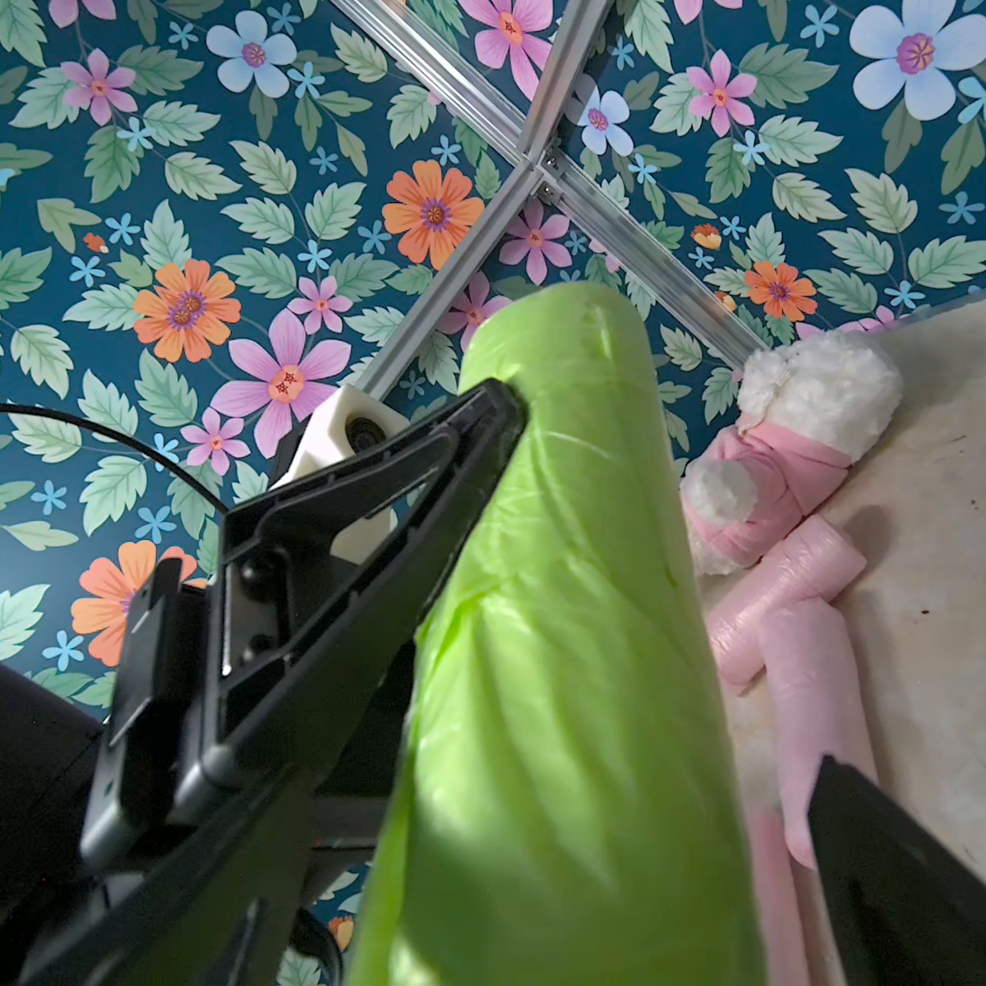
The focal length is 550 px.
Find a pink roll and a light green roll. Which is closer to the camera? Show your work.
Pink roll: pixel (812, 675), depth ~ 32.5 cm
Light green roll: pixel (559, 700), depth ~ 7.9 cm
Compare the depths: 7.9 < 32.5
Answer: light green roll
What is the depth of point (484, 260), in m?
0.661
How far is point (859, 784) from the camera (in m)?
0.083
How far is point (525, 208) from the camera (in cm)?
67.4
